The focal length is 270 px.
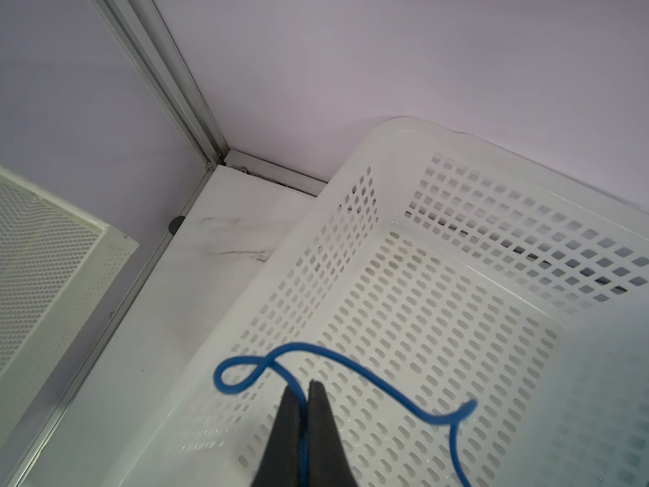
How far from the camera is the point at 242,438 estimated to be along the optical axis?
0.24 m

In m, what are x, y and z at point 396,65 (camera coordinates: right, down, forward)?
(0.050, -0.117, 0.196)

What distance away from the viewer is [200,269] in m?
0.31

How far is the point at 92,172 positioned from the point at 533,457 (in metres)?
0.45

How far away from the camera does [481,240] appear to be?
0.26 meters

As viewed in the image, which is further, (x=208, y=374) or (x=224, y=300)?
(x=224, y=300)

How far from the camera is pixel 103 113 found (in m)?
0.25

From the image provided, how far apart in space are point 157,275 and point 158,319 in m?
0.05

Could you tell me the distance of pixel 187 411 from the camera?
7.09 inches

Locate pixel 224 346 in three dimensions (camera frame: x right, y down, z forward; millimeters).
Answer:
(-68, 66, 183)

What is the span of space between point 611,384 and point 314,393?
24.3 cm

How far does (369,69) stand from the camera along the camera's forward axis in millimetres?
207

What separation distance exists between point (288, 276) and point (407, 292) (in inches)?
5.21

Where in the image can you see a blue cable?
[303,345]

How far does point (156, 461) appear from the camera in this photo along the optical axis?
17.2cm

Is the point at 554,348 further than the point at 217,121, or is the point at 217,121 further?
the point at 217,121

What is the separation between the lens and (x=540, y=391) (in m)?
0.24

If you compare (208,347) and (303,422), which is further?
(208,347)
